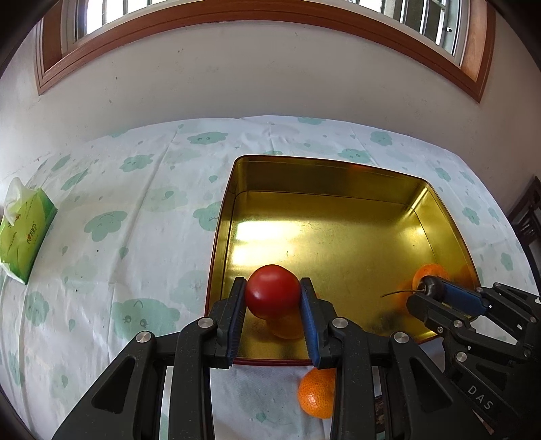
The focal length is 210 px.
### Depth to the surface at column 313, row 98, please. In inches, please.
17.7 in

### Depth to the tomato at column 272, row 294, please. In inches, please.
4.0 in

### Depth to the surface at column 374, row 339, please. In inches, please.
2.7 in

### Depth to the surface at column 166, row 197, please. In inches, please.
8.7 in

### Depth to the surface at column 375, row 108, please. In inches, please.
18.2 in

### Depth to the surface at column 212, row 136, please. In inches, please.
12.4 in

